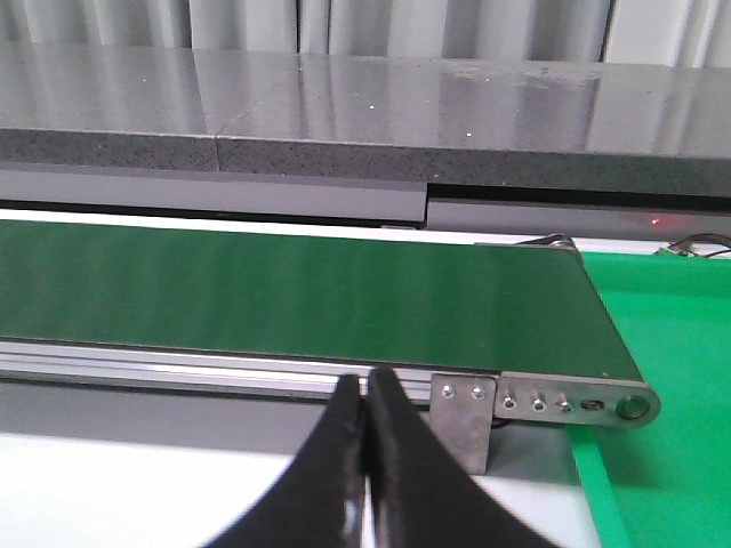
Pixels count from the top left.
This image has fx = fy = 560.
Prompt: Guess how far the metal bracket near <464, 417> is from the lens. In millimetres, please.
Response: Close to 305 mm.

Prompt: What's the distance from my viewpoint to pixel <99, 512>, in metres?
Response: Close to 0.299 m.

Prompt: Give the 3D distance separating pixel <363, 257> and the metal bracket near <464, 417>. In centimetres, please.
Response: The distance is about 14.3 cm.

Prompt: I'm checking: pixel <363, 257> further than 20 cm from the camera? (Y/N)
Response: Y.

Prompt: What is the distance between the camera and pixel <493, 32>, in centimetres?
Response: Pixel <493, 32> sits about 118.3 cm away.

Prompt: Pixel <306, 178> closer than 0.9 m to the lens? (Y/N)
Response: Y.

